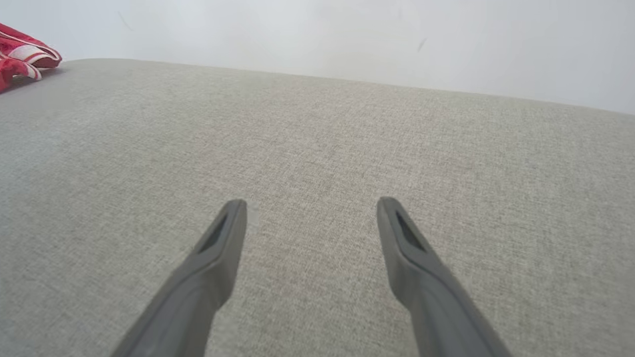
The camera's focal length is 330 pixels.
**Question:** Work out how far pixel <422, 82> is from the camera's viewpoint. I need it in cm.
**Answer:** 46.9 centimetres

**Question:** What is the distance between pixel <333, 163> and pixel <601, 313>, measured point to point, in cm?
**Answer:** 13.8 centimetres

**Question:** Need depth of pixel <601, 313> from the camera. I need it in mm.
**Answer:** 108 millimetres

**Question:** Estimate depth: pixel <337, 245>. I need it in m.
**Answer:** 0.142 metres

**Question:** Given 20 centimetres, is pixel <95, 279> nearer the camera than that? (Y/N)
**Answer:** Y

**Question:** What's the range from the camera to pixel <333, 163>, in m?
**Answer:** 0.194 metres

